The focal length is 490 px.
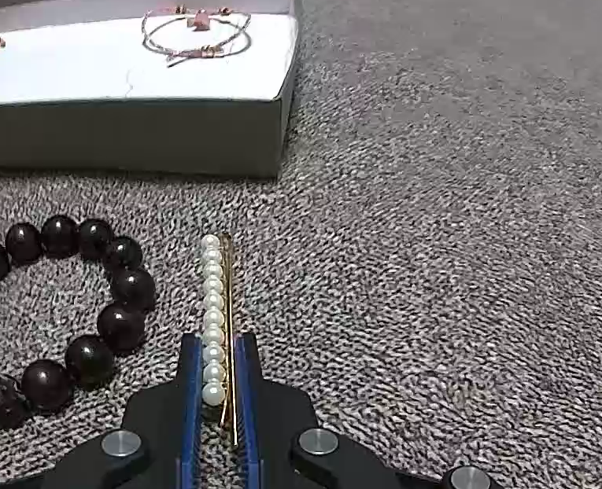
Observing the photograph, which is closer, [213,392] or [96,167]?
[213,392]

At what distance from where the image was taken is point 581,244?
0.181 metres

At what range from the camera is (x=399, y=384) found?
135 mm

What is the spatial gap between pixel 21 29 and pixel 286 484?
0.387 metres

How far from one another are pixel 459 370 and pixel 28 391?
12.5 centimetres

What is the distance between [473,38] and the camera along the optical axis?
1.062ft

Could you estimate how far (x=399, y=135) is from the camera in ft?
0.733

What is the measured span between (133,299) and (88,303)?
1.8 cm

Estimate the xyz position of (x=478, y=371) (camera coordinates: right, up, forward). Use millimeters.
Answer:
(56, -39, 140)

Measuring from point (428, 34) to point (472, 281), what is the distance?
0.227 metres

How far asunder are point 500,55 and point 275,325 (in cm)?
27.3

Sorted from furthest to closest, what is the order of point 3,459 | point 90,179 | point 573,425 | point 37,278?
point 90,179
point 37,278
point 573,425
point 3,459

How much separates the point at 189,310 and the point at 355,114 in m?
0.136

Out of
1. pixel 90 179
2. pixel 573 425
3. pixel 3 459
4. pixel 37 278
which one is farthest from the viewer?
pixel 90 179

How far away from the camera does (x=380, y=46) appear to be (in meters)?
0.295

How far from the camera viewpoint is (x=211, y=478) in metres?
0.114

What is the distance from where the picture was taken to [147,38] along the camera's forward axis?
28.6 cm

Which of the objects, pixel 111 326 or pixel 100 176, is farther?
pixel 100 176

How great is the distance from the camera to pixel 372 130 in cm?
22.5

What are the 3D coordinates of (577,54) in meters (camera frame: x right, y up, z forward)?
(0.238, 0.152, 0.336)

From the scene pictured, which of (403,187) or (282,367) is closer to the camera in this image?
(282,367)

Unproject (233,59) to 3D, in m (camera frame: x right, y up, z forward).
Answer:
(-0.037, 0.108, 0.266)

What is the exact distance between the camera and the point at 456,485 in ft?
0.226
